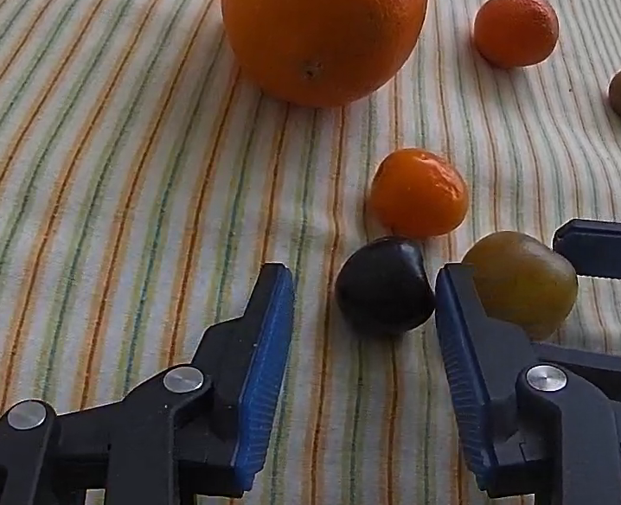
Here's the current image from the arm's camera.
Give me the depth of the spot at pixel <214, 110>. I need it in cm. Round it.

15 centimeters

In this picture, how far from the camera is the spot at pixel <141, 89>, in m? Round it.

0.15 meters

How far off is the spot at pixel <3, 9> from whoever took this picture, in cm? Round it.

15 centimeters

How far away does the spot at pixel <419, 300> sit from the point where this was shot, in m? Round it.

0.12 meters

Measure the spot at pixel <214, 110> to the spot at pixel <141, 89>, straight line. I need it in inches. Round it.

1 inch

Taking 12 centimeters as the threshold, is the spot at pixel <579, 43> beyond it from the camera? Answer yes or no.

Yes

